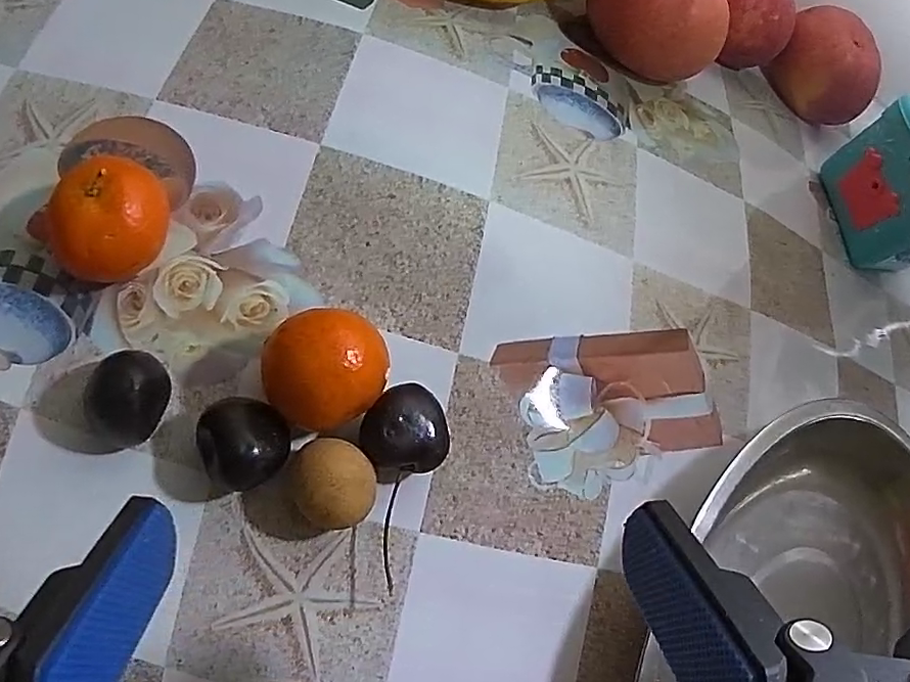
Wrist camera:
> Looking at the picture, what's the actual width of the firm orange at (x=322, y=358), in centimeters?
3.5
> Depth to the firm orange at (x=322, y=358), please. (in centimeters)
16.8
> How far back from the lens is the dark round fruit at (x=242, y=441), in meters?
0.167
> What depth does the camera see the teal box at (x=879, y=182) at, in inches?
10.3
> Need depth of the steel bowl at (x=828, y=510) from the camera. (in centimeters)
23.1
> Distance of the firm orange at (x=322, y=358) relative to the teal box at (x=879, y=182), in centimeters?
31.4
